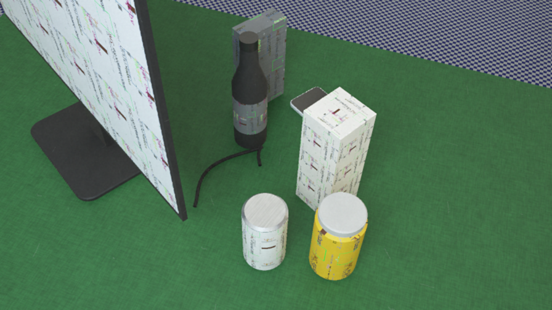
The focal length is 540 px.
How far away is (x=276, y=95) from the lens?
1062 mm

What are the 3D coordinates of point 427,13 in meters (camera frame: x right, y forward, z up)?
(0.669, 2.391, 0.628)

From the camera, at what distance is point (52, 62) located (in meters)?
0.908

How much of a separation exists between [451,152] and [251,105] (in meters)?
0.382

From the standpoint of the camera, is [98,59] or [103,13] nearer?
[103,13]

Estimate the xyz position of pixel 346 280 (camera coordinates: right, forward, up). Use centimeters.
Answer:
(10.8, 82.5, -19.2)

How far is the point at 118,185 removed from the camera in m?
0.920

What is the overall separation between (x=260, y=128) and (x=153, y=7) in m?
0.487

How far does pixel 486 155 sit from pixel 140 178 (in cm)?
62.2

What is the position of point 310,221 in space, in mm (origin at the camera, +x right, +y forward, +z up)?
(57, 891, -109)

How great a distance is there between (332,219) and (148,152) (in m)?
0.260

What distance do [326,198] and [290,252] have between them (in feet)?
0.484

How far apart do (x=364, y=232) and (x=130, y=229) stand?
380mm

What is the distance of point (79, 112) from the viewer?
101.6cm

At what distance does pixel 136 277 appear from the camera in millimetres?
820

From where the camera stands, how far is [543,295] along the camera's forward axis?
2.683 ft

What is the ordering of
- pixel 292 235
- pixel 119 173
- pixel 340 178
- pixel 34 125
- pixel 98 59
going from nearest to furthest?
pixel 98 59
pixel 340 178
pixel 292 235
pixel 119 173
pixel 34 125

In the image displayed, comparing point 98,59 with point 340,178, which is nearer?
point 98,59

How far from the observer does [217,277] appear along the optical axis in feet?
2.702

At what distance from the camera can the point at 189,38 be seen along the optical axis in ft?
3.858

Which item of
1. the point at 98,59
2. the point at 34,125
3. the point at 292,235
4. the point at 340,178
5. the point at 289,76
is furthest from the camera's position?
the point at 289,76

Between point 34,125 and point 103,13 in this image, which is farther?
point 34,125

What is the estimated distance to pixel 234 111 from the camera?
3.050ft
